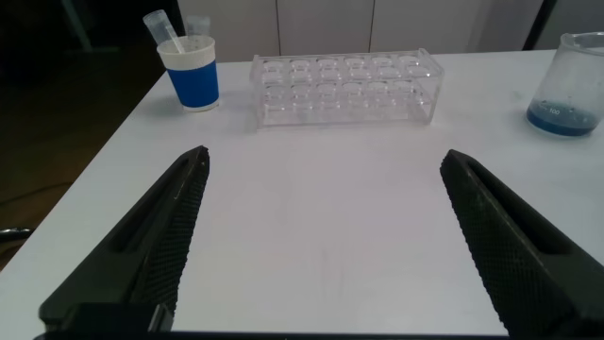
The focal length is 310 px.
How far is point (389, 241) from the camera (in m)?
0.272
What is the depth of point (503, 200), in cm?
9.0
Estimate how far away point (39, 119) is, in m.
2.049
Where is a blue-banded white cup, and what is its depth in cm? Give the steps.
Pixel: (190, 65)
Endpoints: (185, 37), (191, 110)
Size in the image = sqrt((191 - 185)^2 + (110 - 37)^2) = 73 px
Actual size: about 10.4 cm
Depth = focal length * actual size / size in the image = 310 * 10.4 / 73 = 44.2 cm
